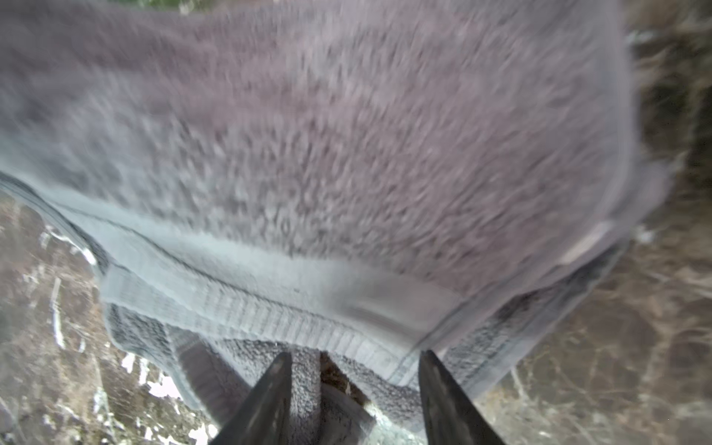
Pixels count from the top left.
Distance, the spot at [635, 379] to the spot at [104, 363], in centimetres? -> 42.3 centimetres.
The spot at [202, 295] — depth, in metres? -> 0.109 metres.
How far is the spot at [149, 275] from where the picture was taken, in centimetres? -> 11.1 centimetres.
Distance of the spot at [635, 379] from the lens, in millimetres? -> 117 millimetres.
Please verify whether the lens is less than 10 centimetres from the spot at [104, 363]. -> No.
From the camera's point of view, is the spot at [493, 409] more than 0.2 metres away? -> No.
